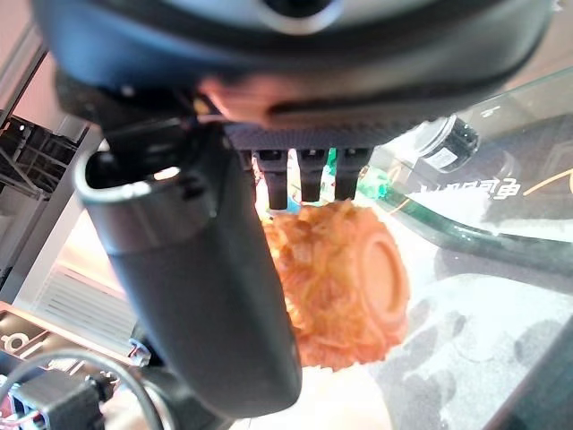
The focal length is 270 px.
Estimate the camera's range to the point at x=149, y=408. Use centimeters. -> about 20.5 cm
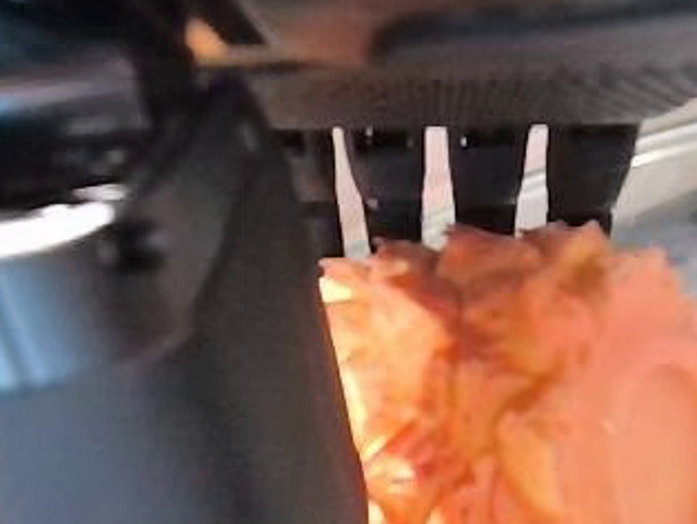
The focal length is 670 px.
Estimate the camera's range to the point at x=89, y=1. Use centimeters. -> about 4.9 cm
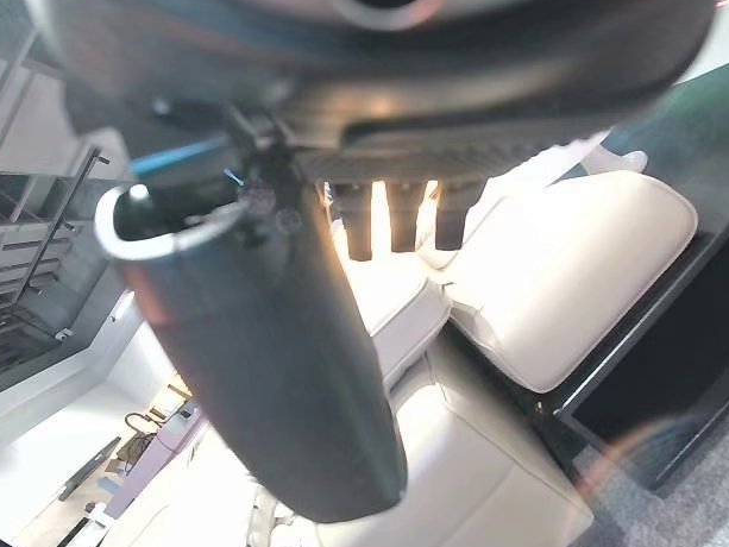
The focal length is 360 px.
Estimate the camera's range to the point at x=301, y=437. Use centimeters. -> about 6.3 cm
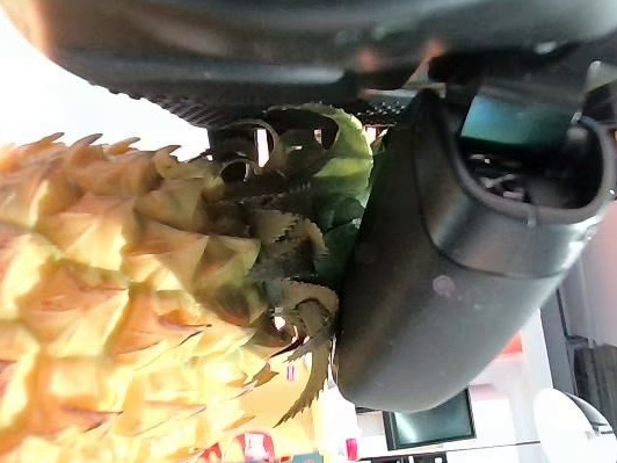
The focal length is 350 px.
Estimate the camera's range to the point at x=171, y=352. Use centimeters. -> about 7.6 cm
